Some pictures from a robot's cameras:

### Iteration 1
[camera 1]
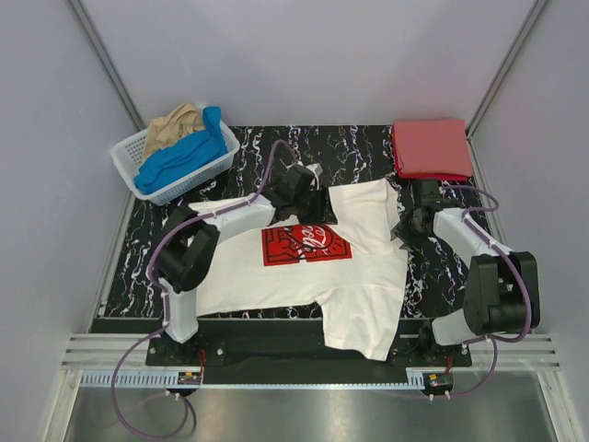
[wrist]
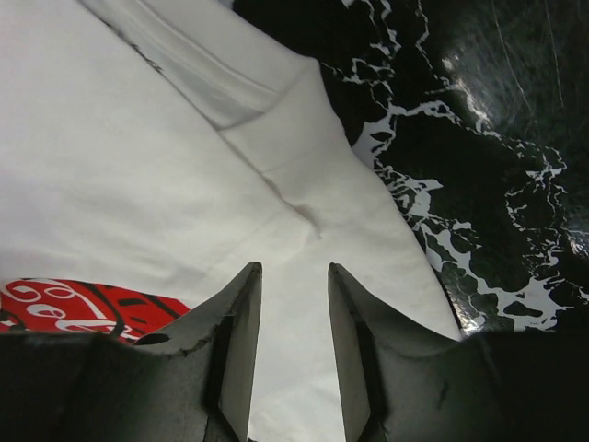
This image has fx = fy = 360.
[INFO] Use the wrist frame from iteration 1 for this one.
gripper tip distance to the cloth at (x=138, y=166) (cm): 9.9

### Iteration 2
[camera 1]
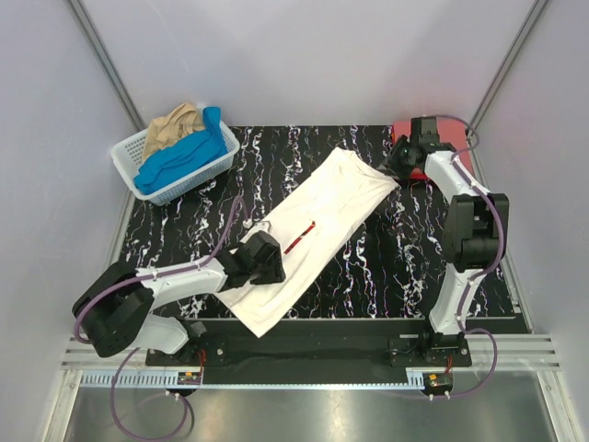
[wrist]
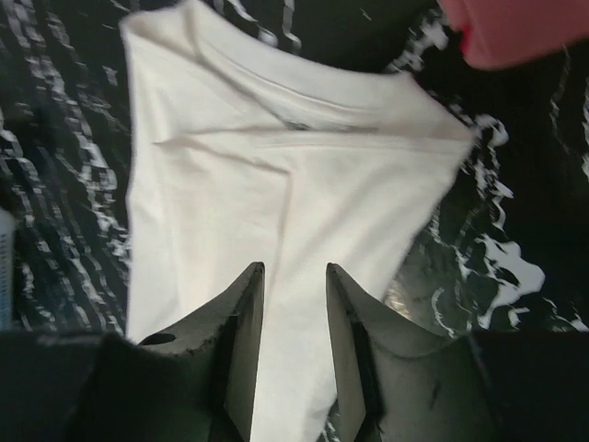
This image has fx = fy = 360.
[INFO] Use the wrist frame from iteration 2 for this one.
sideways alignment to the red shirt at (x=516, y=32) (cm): 7.9 to the right
